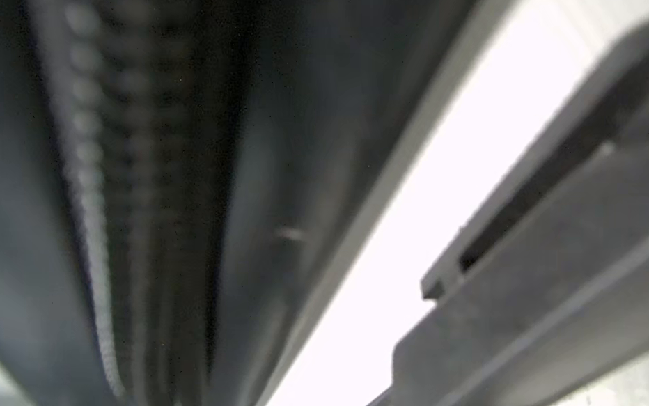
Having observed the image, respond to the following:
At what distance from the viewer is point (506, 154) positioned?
0.199ft

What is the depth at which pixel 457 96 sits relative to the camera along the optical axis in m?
0.054

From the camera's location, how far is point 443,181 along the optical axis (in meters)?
0.066

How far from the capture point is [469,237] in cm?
5.8

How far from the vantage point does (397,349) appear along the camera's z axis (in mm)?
69

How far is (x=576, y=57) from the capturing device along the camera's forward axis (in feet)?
0.154

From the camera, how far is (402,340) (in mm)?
68

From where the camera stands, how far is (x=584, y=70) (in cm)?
4.8
